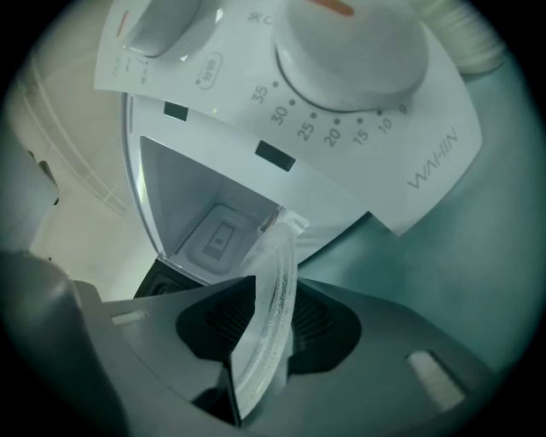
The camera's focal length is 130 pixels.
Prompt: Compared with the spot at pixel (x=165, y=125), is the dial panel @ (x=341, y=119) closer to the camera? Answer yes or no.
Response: yes

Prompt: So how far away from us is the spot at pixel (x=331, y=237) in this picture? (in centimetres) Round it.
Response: 11 centimetres or so.

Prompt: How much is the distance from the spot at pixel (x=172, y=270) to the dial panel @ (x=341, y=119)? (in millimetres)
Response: They're about 365 millimetres apart.

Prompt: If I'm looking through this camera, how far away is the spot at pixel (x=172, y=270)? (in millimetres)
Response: About 244 millimetres from the camera.

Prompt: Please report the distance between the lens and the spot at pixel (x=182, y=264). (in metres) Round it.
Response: Depth: 0.26 metres.

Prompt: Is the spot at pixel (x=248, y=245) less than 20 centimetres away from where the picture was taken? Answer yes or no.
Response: no

